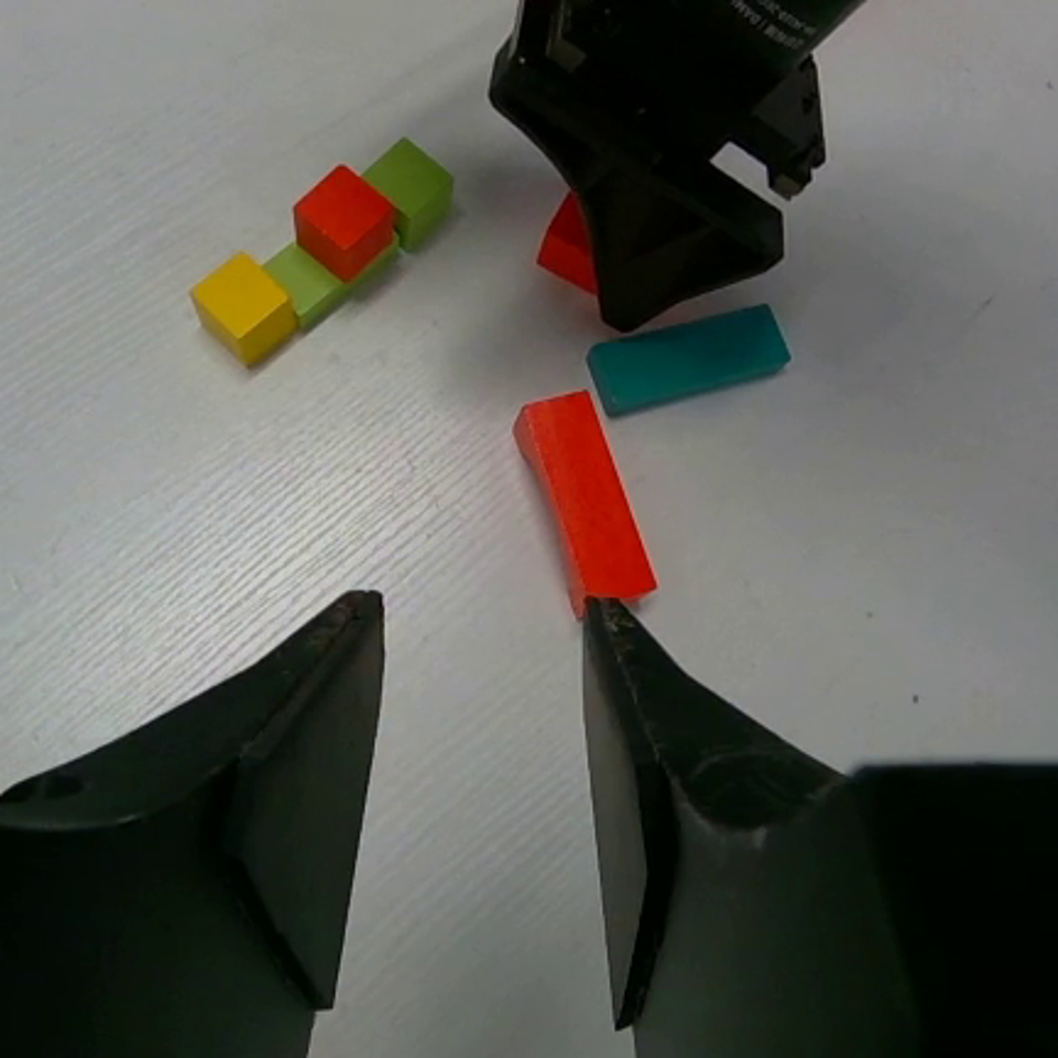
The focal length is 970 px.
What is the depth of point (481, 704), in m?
0.333
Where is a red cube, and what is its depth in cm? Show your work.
Pixel: (344, 219)
Opposite edges: (313, 192), (377, 256)
Apparent size = √((377 − 313)² + (256 − 192)²) = 91 px
Real size ≈ 3.1 cm
Distance from the camera = focal length × real size / apparent size = 970 × 3.1 / 91 = 33.0 cm
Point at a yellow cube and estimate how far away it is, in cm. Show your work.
Pixel: (246, 309)
Opposite edges: (211, 274), (280, 344)
Apparent size = √((280 − 211)² + (344 − 274)²) = 98 px
Real size ≈ 3.3 cm
Distance from the camera = focal length × real size / apparent size = 970 × 3.3 / 98 = 32.7 cm
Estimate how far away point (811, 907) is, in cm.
4.4
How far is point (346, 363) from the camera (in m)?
0.356
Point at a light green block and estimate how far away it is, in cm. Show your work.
Pixel: (420, 187)
Opposite edges: (377, 161), (439, 223)
Apparent size = √((439 − 377)² + (223 − 161)²) = 88 px
Real size ≈ 3.2 cm
Distance from the camera = focal length × real size / apparent size = 970 × 3.2 / 88 = 35.3 cm
